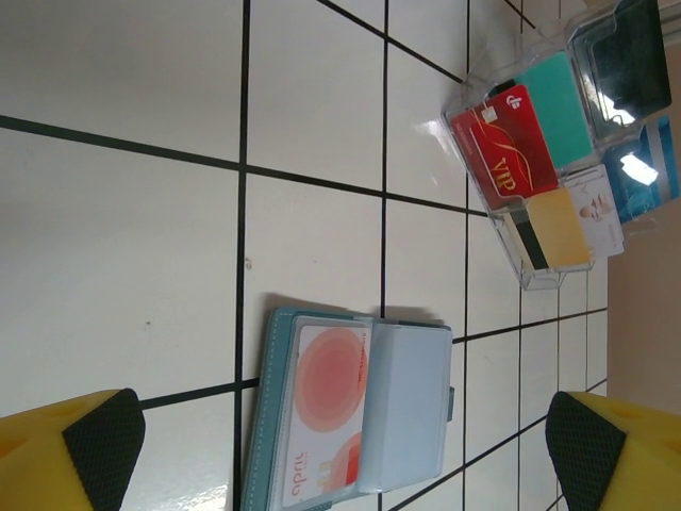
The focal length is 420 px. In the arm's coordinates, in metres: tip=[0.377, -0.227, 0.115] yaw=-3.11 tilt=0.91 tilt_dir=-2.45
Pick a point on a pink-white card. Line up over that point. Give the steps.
Pink-white card: at (325, 399)
Spot straight below the gripper: (159, 352)
Gap right in the image ≈ 0.081 m
Gap up in the image ≈ -0.034 m
Image right, in the arm's axes = (cos(yaw), sin(yaw)) = (cos(-3.11), sin(-3.11)) = (-1.000, -0.032)
Image up, in the arm's axes = (-sin(yaw), cos(yaw)) = (0.032, -1.000)
Move = gap right * image right + gap up * image up = 0.081 * (-1.000, -0.032) + (-0.034) * (0.032, -1.000) = (-0.082, 0.031) m
Target = tip + move = (0.377, -0.227) + (-0.082, 0.031) = (0.295, -0.196) m
Length of the move = sqrt((-0.082)^2 + 0.031^2) = 0.088 m
Lined up before moving (within 0.02 m)? 0.088 >= 0.02, so no
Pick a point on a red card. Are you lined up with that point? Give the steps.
Red card: at (505, 149)
Spot straight below the gripper: (159, 352)
Gap right in the image ≈ 0.239 m
Gap up in the image ≈ 0.125 m
Image right, in the arm's axes = (cos(yaw), sin(yaw)) = (cos(-3.11), sin(-3.11)) = (-1.000, -0.032)
Image up, in the arm's axes = (-sin(yaw), cos(yaw)) = (0.032, -1.000)
Move = gap right * image right + gap up * image up = 0.239 * (-1.000, -0.032) + 0.125 * (0.032, -1.000) = (-0.235, -0.133) m
Target = tip + move = (0.377, -0.227) + (-0.235, -0.133) = (0.142, -0.360) m
Length of the move = sqrt((-0.235)^2 + (-0.133)^2) = 0.270 m
Lined up (within 0.02 m)? 0.270 >= 0.02, so no
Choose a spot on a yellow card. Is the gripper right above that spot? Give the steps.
Yellow card: at (559, 229)
Spot straight below the gripper: (159, 352)
Gap right in the image ≈ 0.315 m
Gap up in the image ≈ 0.070 m
Image right, in the arm's axes = (cos(yaw), sin(yaw)) = (cos(-3.11), sin(-3.11)) = (-1.000, -0.032)
Image up, in the arm's axes = (-sin(yaw), cos(yaw)) = (0.032, -1.000)
Move = gap right * image right + gap up * image up = 0.315 * (-1.000, -0.032) + 0.070 * (0.032, -1.000) = (-0.313, -0.080) m
Target = tip + move = (0.377, -0.227) + (-0.313, -0.080) = (0.064, -0.307) m
Length of the move = sqrt((-0.313)^2 + (-0.080)^2) = 0.323 m
Lined up (within 0.02 m)? 0.323 >= 0.02, so no
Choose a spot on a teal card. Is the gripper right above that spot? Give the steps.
Teal card: at (559, 106)
Spot straight below the gripper: (159, 352)
Gap right in the image ≈ 0.253 m
Gap up in the image ≈ 0.152 m
Image right, in the arm's axes = (cos(yaw), sin(yaw)) = (cos(-3.11), sin(-3.11)) = (-1.000, -0.032)
Image up, in the arm's axes = (-sin(yaw), cos(yaw)) = (0.032, -1.000)
Move = gap right * image right + gap up * image up = 0.253 * (-1.000, -0.032) + 0.152 * (0.032, -1.000) = (-0.248, -0.160) m
Target = tip + move = (0.377, -0.227) + (-0.248, -0.160) = (0.129, -0.387) m
Length of the move = sqrt((-0.248)^2 + (-0.160)^2) = 0.295 m
Lined up (within 0.02 m)? 0.295 >= 0.02, so no
